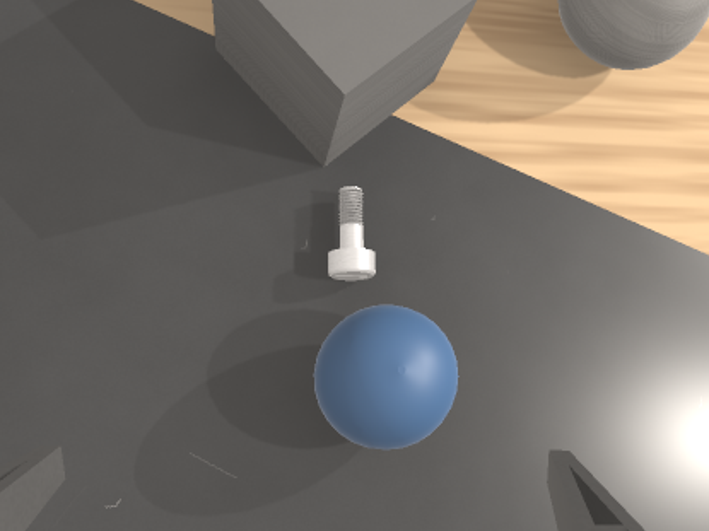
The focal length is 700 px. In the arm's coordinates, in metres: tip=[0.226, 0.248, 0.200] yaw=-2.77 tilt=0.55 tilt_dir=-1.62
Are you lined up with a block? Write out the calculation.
Block: pixel (335, 7)
Spot straight below the gripper: (276, 449)
Error right in the image: about 0.006 m
Error up in the image: about 0.121 m
Image right, in the arm's axes = (cos(yaw), sin(yaw)) = (cos(-2.77), sin(-2.77)) = (-0.932, -0.363)
Image up, in the arm's axes = (-sin(yaw), cos(yaw)) = (0.363, -0.932)
Move = error right * image right + error up * image up = 0.006 * (-0.932, -0.363) + 0.121 * (0.363, -0.932) = (0.038, -0.115) m
Target = tip + move = (0.226, 0.248) + (0.038, -0.115) = (0.264, 0.133) m
Distance to move = sqrt(0.038^2 + (-0.115)^2) = 0.121 m
Lined up (within 0.02 m)? 0.121 >= 0.02, so no
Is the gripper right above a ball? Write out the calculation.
Ball: pixel (385, 378)
Spot straight below the gripper: (276, 449)
Error right in the image: about 0.026 m
Error up in the image: about 0.020 m
Image right, in the arm's axes = (cos(yaw), sin(yaw)) = (cos(-2.77), sin(-2.77)) = (-0.932, -0.363)
Image up, in the arm's axes = (-sin(yaw), cos(yaw)) = (0.363, -0.932)
Move = error right * image right + error up * image up = 0.026 * (-0.932, -0.363) + 0.020 * (0.363, -0.932) = (-0.017, -0.028) m
Target = tip + move = (0.226, 0.248) + (-0.017, -0.028) = (0.209, 0.220) m
Distance to move = sqrt((-0.017)^2 + (-0.028)^2) = 0.033 m
Lined up (within 0.02 m)? 0.033 >= 0.02, so no
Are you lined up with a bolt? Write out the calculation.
Bolt: pixel (351, 241)
Spot straight below the gripper: (276, 449)
Error right in the image: about 0.019 m
Error up in the image: about 0.066 m
Image right, in the arm's axes = (cos(yaw), sin(yaw)) = (cos(-2.77), sin(-2.77)) = (-0.932, -0.363)
Image up, in the arm's axes = (-sin(yaw), cos(yaw)) = (0.363, -0.932)
Move = error right * image right + error up * image up = 0.019 * (-0.932, -0.363) + 0.066 * (0.363, -0.932) = (0.006, -0.068) m
Target = tip + move = (0.226, 0.248) + (0.006, -0.068) = (0.232, 0.180) m
Distance to move = sqrt(0.006^2 + (-0.068)^2) = 0.068 m
Lined up (within 0.02 m)? 0.068 >= 0.02, so no
